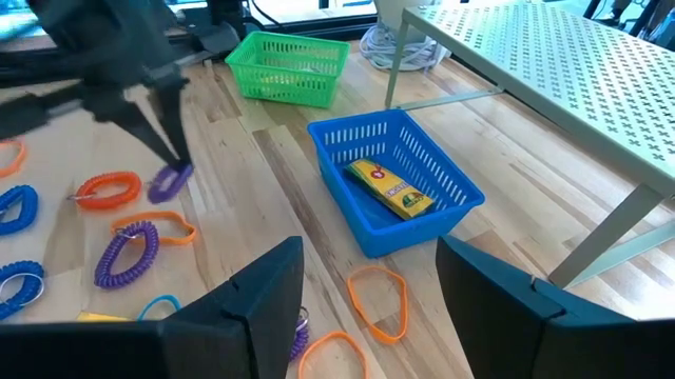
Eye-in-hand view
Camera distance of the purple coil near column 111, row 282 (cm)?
I'd say 26.5cm.
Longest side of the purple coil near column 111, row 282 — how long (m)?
About 0.061m.
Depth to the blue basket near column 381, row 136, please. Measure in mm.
About 393mm from the camera.
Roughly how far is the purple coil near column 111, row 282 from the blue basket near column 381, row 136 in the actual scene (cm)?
I'd say 29.2cm.
